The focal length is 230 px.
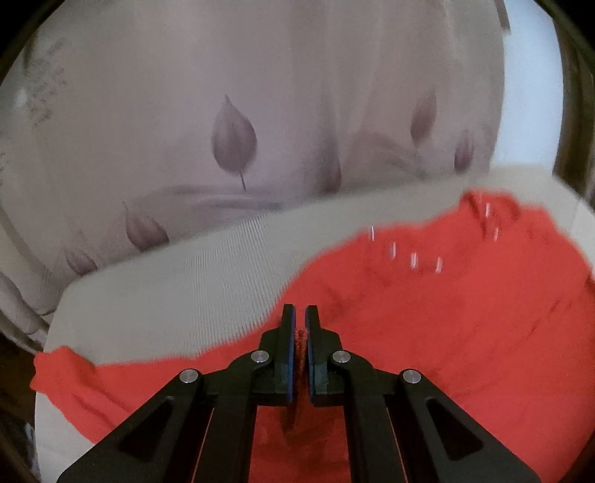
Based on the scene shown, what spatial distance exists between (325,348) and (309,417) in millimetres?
46

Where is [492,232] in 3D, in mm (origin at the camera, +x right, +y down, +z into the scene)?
(208, -20, 178)

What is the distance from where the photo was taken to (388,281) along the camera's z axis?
6.17 inches

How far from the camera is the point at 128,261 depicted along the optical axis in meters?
0.237

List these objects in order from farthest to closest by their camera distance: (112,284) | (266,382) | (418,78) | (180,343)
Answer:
(112,284) → (418,78) → (180,343) → (266,382)

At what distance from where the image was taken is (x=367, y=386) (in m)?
0.059

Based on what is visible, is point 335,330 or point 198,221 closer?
point 335,330

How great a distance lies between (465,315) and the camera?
0.410 feet

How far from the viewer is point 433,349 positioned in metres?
0.114

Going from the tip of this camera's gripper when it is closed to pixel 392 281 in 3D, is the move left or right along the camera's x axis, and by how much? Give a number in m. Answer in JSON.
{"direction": "right", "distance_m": 0.069}

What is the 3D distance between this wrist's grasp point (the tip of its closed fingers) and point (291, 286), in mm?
37

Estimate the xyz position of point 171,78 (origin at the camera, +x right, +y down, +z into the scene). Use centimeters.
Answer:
(-12.0, -16.4, 14.6)

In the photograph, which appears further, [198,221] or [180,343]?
[198,221]

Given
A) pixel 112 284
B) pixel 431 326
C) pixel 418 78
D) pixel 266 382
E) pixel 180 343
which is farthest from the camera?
pixel 112 284

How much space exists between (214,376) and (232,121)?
0.228 m

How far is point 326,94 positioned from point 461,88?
0.211 metres

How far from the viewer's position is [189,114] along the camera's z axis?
180mm

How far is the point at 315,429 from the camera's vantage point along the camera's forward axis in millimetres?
86

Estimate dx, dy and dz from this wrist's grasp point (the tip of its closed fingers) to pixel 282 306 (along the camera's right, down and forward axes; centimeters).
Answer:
(-1.1, 0.4, 2.5)

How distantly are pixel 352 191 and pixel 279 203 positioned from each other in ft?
0.298

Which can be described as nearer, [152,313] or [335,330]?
[335,330]

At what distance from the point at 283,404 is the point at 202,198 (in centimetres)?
24.0

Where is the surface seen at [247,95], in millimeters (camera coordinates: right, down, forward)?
(-51, -158, 189)

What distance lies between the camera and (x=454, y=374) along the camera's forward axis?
99 millimetres

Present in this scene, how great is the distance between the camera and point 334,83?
0.181 metres

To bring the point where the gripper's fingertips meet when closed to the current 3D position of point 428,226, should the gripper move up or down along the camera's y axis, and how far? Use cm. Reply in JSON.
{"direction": "up", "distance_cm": 5.9}

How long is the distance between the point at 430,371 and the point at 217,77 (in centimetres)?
29.4
